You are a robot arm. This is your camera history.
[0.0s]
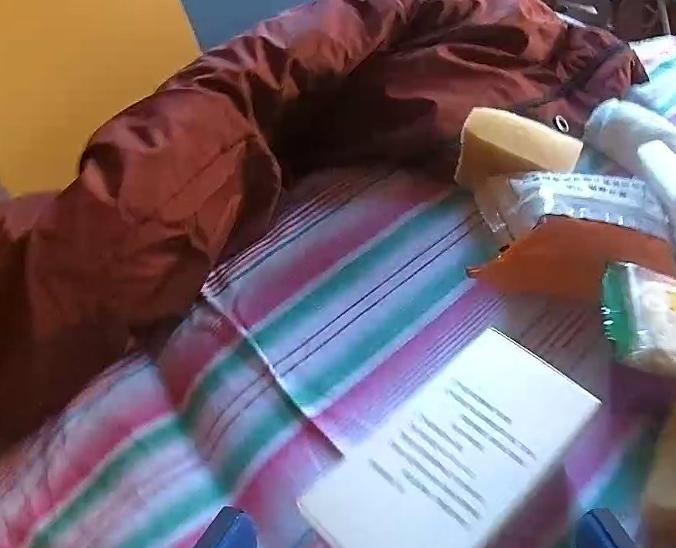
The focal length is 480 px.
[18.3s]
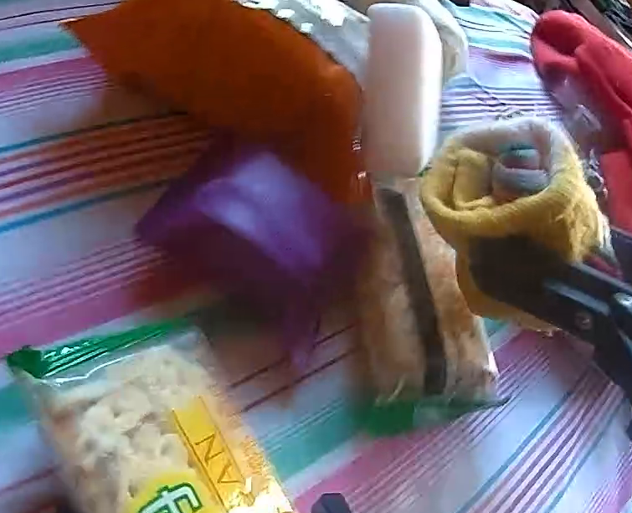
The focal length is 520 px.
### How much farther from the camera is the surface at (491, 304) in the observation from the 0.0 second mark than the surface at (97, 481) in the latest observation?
0.156 meters

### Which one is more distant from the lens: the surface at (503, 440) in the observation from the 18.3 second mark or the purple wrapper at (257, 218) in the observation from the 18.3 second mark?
the surface at (503, 440) in the observation from the 18.3 second mark

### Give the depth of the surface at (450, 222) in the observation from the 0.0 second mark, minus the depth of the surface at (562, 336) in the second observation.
0.046 meters

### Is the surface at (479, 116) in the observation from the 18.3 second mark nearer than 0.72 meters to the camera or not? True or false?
true

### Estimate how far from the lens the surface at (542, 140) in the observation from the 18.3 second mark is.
0.155 meters

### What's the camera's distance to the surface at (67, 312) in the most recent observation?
0.127 meters

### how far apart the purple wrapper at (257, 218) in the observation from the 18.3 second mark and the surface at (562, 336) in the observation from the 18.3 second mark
0.179 meters

